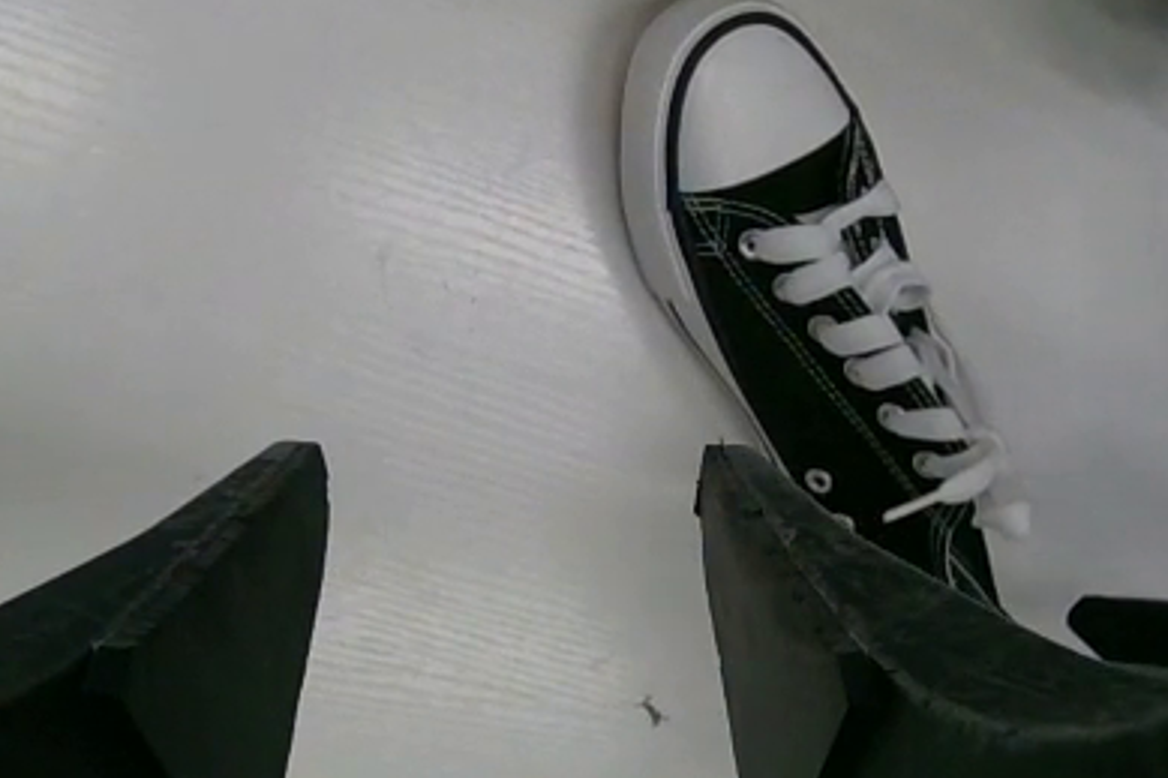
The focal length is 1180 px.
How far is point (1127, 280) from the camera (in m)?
0.480
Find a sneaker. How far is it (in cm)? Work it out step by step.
Location: (761, 205)
Edge pixels: (706, 359), (918, 268)
Span in pixels = √((918 − 706)² + (359 − 268)²) = 231 px
Real span ≈ 7.1 cm
Distance from the camera = focal length × real span / span in pixels = 1180 × 7.1 / 231 = 36.3 cm
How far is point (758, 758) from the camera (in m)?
0.117
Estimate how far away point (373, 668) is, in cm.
36.4
